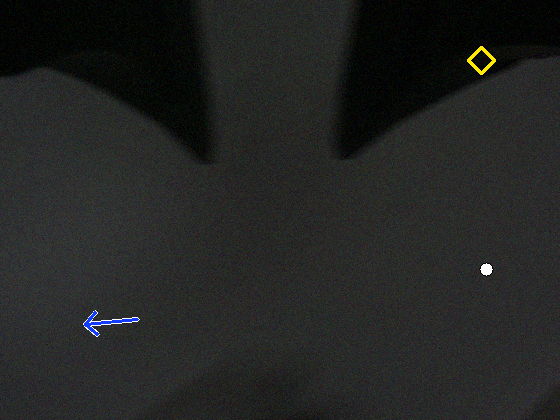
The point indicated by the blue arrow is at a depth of 30.1 centimetres.
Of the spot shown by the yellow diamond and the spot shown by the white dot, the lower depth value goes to the spot shown by the yellow diamond.
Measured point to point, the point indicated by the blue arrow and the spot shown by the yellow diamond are 30.1 centimetres apart.
